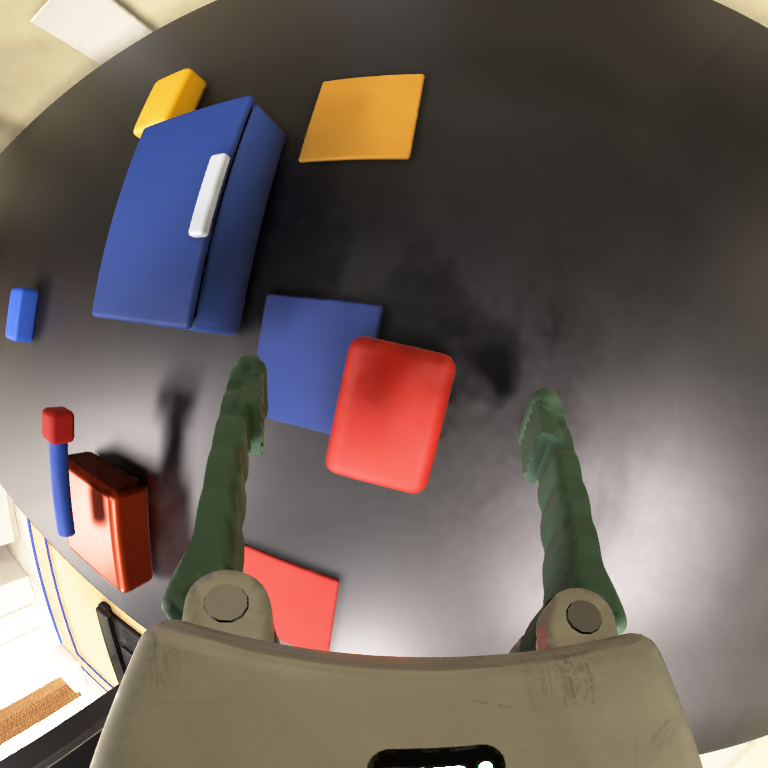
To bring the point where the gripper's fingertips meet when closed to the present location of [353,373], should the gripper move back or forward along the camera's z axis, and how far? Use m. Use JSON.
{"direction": "forward", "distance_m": 0.021}

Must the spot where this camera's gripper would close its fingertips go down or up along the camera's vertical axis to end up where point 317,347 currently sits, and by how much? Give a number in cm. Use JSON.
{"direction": "up", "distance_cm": 3.2}

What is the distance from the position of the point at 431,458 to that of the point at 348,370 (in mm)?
65

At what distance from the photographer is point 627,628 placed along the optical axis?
19.5 cm

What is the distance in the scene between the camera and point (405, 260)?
0.770 feet

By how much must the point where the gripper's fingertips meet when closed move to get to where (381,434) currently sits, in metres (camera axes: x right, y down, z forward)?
(-0.008, 0.019, 0.020)

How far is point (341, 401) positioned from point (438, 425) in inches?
2.12

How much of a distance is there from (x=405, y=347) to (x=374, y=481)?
0.247ft

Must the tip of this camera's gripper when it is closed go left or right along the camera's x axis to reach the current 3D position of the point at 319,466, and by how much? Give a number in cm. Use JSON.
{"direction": "left", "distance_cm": 5.2}

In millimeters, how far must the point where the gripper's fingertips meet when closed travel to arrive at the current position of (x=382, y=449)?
35

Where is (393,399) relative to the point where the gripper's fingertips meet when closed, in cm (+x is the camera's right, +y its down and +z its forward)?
(-0.2, 0.0, 1.9)

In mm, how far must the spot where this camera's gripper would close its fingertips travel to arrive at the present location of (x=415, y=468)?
43

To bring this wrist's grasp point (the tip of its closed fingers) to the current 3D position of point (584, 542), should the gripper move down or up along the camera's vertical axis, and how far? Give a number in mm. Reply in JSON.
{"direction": "down", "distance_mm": 37}

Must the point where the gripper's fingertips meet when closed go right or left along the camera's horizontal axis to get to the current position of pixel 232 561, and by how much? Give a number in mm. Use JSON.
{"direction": "left", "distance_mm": 42}

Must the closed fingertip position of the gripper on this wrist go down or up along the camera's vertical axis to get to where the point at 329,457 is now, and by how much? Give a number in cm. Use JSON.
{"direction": "down", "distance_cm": 3.3}

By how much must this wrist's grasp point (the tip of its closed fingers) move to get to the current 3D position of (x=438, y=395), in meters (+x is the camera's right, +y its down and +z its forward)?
(0.021, -0.002, 0.016)

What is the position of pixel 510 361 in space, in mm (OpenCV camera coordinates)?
(78, -14, 219)

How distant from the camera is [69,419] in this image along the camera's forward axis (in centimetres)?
24.4

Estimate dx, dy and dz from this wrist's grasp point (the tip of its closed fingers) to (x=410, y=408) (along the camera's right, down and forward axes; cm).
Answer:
(0.7, 0.5, 1.8)

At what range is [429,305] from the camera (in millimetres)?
231
